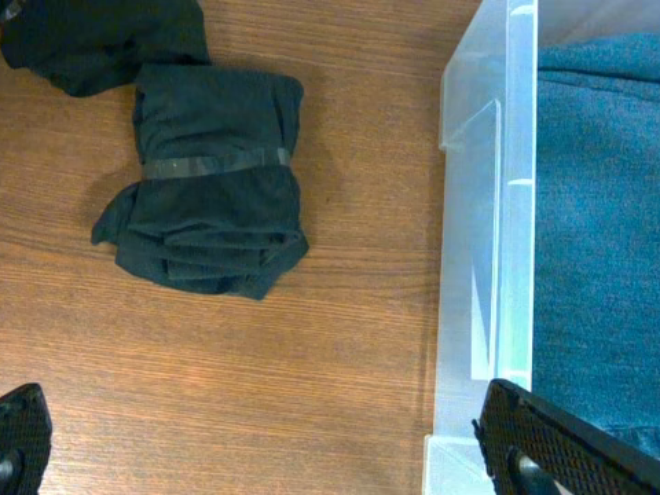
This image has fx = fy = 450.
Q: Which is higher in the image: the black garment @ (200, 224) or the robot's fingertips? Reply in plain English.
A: The black garment @ (200, 224) is higher in the image.
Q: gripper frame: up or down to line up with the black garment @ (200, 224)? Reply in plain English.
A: In the tool frame, pointing straight at the black garment @ (200, 224) requires the gripper to move down.
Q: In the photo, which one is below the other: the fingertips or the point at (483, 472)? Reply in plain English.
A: The point at (483, 472) appears below the fingertips in the photo.
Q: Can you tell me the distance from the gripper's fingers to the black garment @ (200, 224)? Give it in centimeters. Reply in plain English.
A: The straight-line distance between the gripper tips and the black garment @ (200, 224) is 20.1 centimeters.
